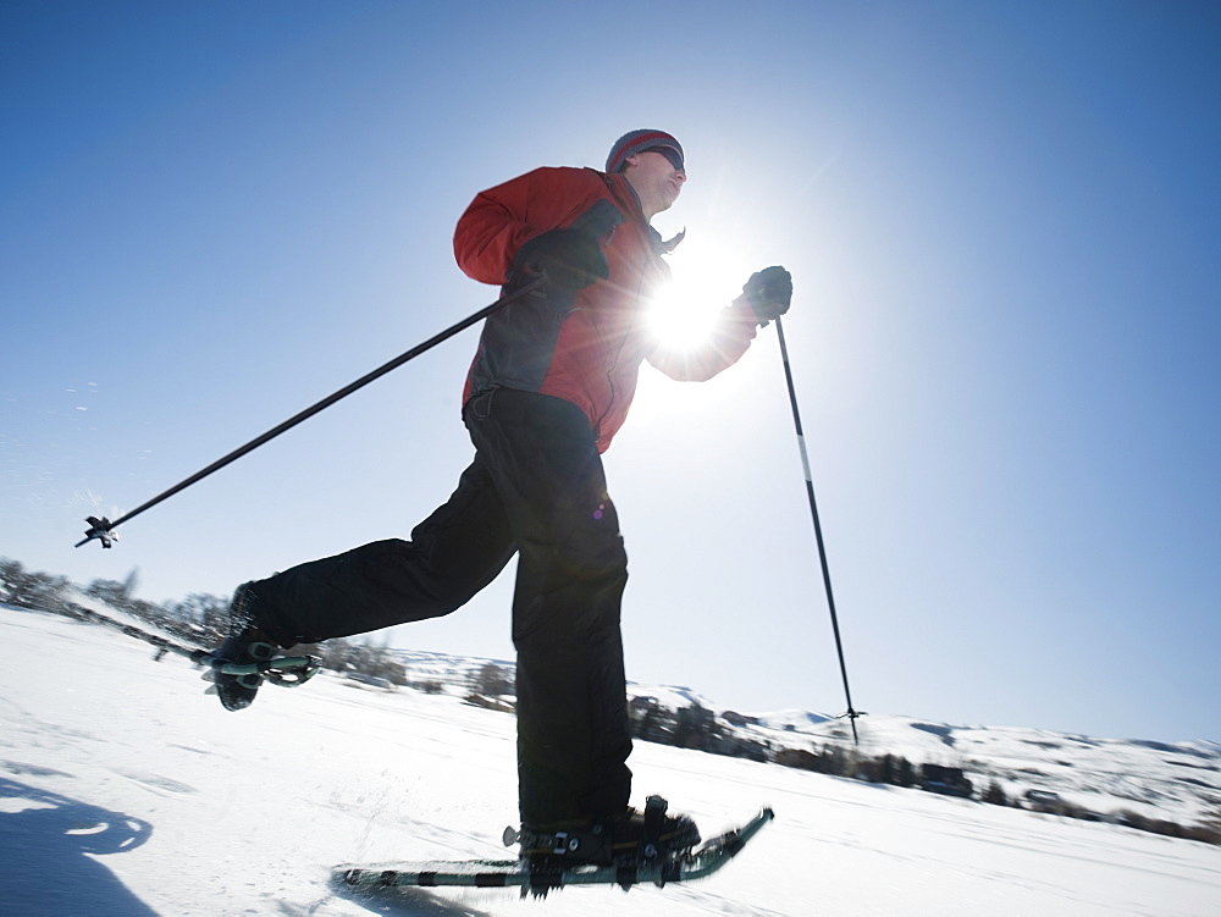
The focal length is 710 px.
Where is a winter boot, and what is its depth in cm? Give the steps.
Position in the image: (611, 839)
Opposite edges: (521, 849), (699, 829)
Span in the image = sqrt((699 - 521)^2 + (849 - 829)^2) = 179 px
True span: about 29.7 cm
Distance from the camera = focal length * true span / span in the image = 710 * 29.7 / 179 = 117.8 cm
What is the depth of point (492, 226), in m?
1.60
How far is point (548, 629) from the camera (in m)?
1.30
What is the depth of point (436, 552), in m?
1.56
